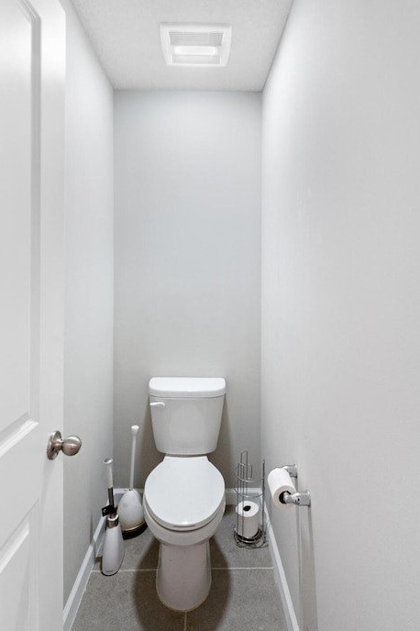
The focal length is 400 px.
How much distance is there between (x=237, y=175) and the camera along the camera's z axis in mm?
2257

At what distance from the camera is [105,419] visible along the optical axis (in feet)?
7.25

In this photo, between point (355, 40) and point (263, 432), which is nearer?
point (355, 40)

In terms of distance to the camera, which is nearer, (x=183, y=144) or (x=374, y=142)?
(x=374, y=142)

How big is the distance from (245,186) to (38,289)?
5.41ft

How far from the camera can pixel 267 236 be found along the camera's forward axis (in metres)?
2.10

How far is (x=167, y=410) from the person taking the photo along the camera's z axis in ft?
7.27

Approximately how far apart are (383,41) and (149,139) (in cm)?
172

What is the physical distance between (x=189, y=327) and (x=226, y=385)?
39 centimetres

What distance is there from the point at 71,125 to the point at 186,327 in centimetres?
124

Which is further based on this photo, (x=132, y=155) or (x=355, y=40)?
(x=132, y=155)

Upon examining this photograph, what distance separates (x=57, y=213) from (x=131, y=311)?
4.52ft

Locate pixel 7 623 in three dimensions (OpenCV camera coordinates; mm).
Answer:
(-380, 571, 824)

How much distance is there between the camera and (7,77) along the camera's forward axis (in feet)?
2.35

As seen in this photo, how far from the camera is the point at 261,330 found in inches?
92.4

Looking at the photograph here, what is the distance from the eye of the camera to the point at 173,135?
222 centimetres

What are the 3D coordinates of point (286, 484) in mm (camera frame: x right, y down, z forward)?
(237, 516, 1316)

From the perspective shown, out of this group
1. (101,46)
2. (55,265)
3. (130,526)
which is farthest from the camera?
(130,526)

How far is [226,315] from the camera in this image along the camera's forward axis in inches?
92.6

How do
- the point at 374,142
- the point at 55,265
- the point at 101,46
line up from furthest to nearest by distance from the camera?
the point at 101,46 → the point at 55,265 → the point at 374,142

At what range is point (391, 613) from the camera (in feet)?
2.60

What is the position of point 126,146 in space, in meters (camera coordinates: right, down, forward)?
(-0.48, -0.97, 2.22)

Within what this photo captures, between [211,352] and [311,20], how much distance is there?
1.67m
